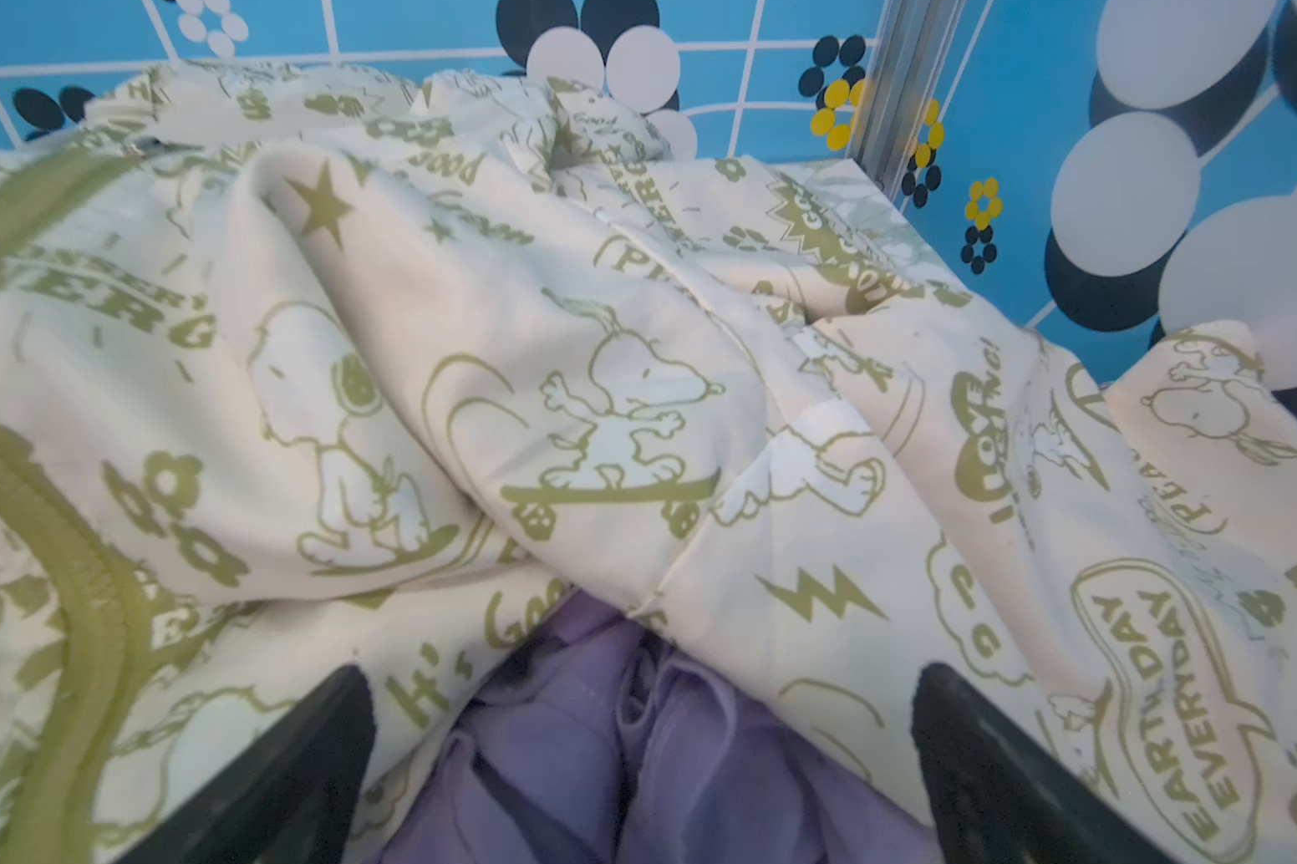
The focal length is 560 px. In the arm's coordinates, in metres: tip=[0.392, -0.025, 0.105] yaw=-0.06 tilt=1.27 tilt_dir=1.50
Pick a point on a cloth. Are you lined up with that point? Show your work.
Cloth: pixel (314, 365)
Spot straight below the gripper: (629, 753)
Offset right in the picture ≈ -0.062 m
Offset up in the picture ≈ 0.044 m
Picture right, in the arm's axes = (cos(yaw), sin(yaw)) = (cos(-0.06), sin(-0.06)) = (0.998, -0.060)
Picture up, in the arm's axes = (-sin(yaw), cos(yaw)) = (0.060, 0.998)
Move = offset right * picture right + offset up * picture up = -0.062 * (0.998, -0.060) + 0.044 * (0.060, 0.998) = (-0.059, 0.048) m
New position = tip + move = (0.392, -0.025) + (-0.059, 0.048) = (0.333, 0.023) m
Distance to move = sqrt((-0.059)^2 + 0.048^2) = 0.076 m
Lined up (within 0.02 m)? 0.076 >= 0.02, so no
